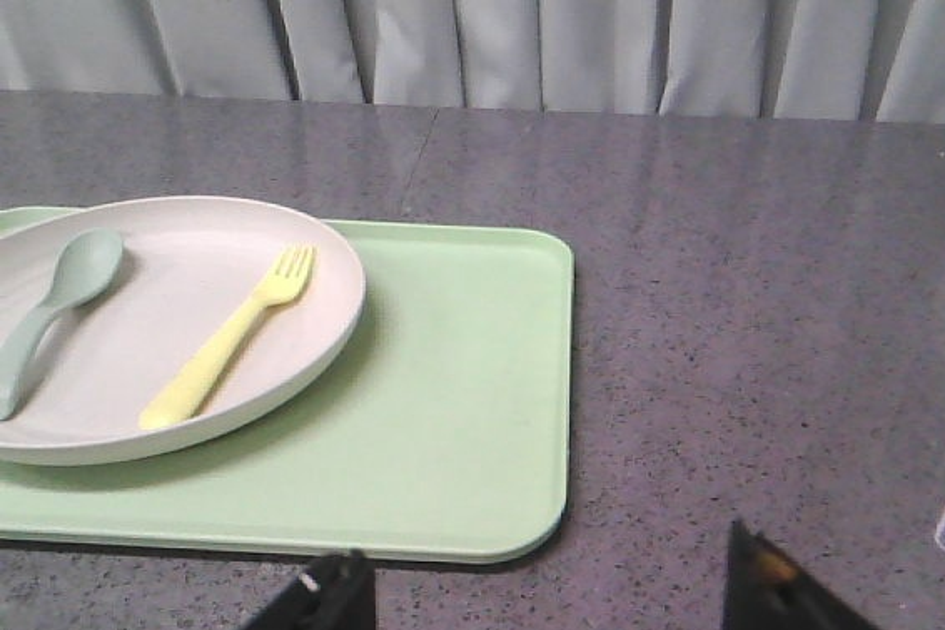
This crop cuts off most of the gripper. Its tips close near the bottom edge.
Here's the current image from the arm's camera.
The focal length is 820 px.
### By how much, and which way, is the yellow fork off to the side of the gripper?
Left: 0.172 metres

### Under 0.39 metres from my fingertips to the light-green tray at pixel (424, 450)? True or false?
True

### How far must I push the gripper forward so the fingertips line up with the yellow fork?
0.267 metres

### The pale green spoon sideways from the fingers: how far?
Left: 0.255 metres

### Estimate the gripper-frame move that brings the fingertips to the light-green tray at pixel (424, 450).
Left: 0.053 metres / down: 0.091 metres / forward: 0.244 metres

